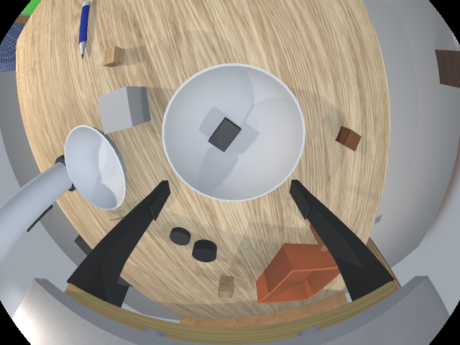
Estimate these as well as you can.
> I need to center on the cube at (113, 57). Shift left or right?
Left.
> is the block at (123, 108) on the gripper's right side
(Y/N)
N.
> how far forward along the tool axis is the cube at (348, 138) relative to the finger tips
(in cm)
Approx. 10 cm.
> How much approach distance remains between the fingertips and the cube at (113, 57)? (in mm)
Approx. 104 mm.
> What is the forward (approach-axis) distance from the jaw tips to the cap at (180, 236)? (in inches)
Approx. 5 in.
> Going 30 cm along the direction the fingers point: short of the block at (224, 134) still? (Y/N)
N.
